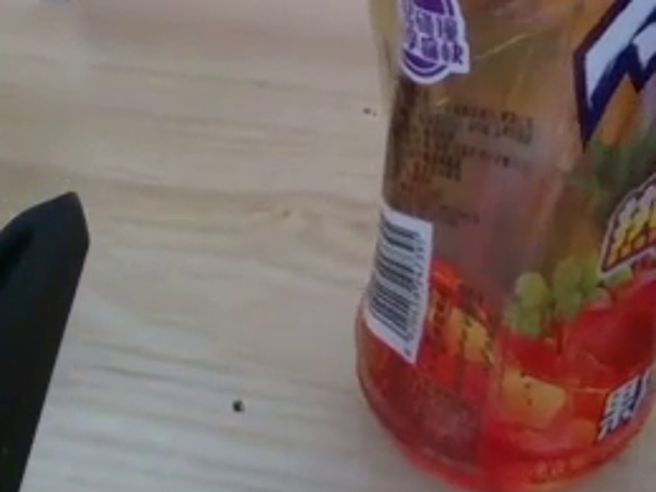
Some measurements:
Operator: Camera distance of the spot at (344, 387)? Use a full sentence.
Robot: The spot at (344, 387) has a depth from the camera of 19.7 centimetres.
Operator: How far is it from the spot at (473, 452) over to the spot at (319, 410)? Use a full sentence.
Robot: The 3D distance between the spot at (473, 452) and the spot at (319, 410) comes to 4.4 centimetres.
Operator: Taking depth into account, what's the distance between the spot at (107, 402) and the spot at (44, 54)? Use a full sentence.
Robot: The spot at (107, 402) and the spot at (44, 54) sit about 18.5 centimetres from each other.
Operator: What is the depth value of the spot at (107, 402)? Use a full sentence.
Robot: From the lens, the spot at (107, 402) is about 19.9 centimetres away.
Operator: depth of the spot at (493, 455)
Use a full sentence.
Robot: The spot at (493, 455) has a depth from the camera of 15.9 centimetres.
Operator: Which lies at a shorter distance from the camera: the spot at (319, 410) or the spot at (142, 195)? Use a full sentence.
Robot: In the depth comparison of the spot at (319, 410) and the spot at (142, 195), the closer one is the spot at (319, 410).
